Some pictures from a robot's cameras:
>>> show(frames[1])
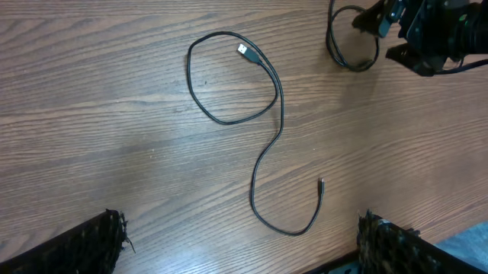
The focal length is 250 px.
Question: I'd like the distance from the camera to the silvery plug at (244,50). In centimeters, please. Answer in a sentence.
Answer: In this image, the depth of the silvery plug at (244,50) is roughly 41.4 cm.

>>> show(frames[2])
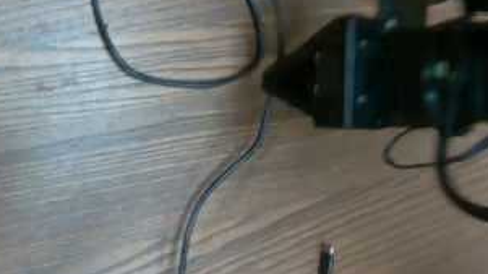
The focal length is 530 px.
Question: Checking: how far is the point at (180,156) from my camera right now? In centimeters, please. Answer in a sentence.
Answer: The point at (180,156) appears at a camera distance of 42.3 cm.

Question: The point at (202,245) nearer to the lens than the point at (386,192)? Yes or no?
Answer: Yes

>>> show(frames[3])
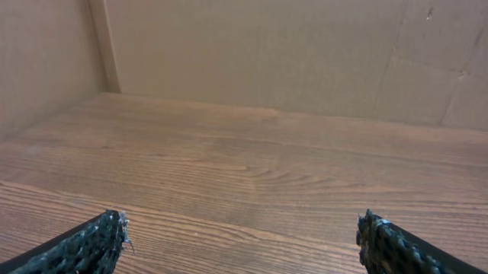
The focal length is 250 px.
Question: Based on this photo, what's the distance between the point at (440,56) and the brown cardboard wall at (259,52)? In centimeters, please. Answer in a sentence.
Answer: The Euclidean distance from the point at (440,56) to the brown cardboard wall at (259,52) measures 37.4 cm.

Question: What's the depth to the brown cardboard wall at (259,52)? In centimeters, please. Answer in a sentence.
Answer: The brown cardboard wall at (259,52) lies at roughly 56.9 cm from the camera.

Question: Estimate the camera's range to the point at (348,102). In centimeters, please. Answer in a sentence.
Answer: The point at (348,102) has a depth from the camera of 58.4 cm.

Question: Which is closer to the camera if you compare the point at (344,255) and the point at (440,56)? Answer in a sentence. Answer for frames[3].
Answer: Looking at the point at (344,255) and the point at (440,56), the camera sits closer to the point at (344,255).

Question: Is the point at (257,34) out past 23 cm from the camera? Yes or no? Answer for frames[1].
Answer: Yes

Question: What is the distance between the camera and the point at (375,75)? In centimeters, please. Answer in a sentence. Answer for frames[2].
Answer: The distance between the lens and the point at (375,75) is 31.5 cm.

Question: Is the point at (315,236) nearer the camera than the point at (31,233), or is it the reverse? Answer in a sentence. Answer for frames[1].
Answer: Out of the point at (315,236) and the point at (31,233), closest to the camera is the point at (31,233).

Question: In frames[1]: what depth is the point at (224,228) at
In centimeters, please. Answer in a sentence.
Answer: Relative to the camera, the point at (224,228) sits at a depth of 41.9 cm.

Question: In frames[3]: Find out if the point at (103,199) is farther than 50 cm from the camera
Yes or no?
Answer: No

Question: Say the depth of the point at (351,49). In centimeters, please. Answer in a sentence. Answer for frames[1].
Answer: From where the picture was taken, the point at (351,49) is about 49.5 cm away.

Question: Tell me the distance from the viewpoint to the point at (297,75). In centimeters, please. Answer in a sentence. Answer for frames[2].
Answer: Along the camera's viewing axis, the point at (297,75) is 37.6 cm out.

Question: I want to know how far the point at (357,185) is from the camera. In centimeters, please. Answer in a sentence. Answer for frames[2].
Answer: In camera coordinates, the point at (357,185) has a depth of 49.1 cm.

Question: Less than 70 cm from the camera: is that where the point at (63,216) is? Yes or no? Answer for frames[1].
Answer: Yes

